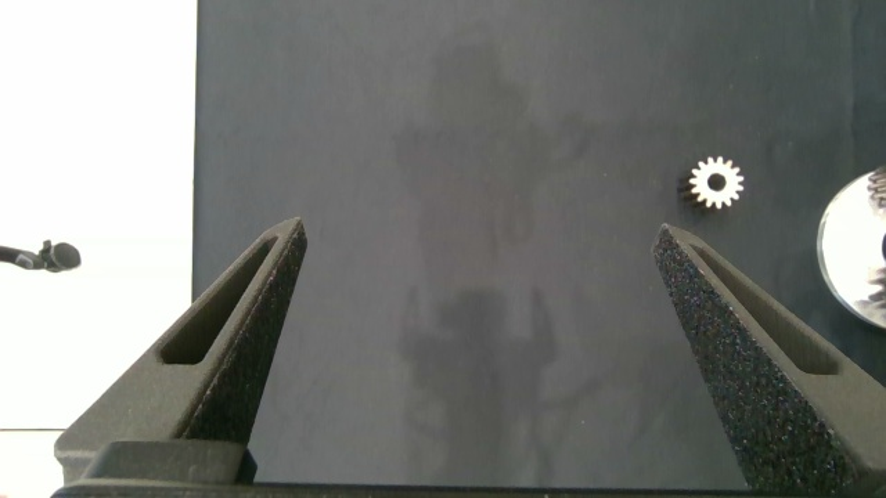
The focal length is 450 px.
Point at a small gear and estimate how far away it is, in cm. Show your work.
Location: (715, 180)
Endpoints: (693, 186), (742, 179)
Apparent size = √((742 - 693)² + (186 - 179)²) = 49 px
True size ≈ 4.0 cm
Depth = focal length · true size / apparent size = 450 · 4.0 / 49 = 36.7 cm
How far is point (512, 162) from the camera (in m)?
0.41
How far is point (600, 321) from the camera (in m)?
0.39
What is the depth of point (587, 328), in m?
0.39
